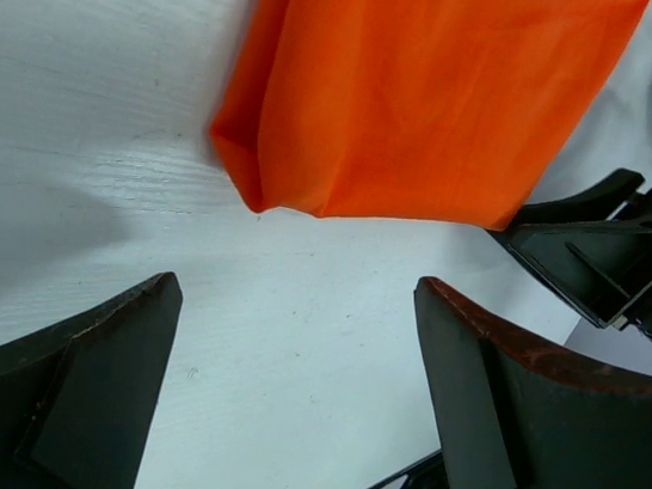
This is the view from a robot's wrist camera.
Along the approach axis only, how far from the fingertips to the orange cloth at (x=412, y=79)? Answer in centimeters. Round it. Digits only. 9
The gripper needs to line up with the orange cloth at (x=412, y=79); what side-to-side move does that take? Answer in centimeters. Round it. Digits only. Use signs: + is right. 5
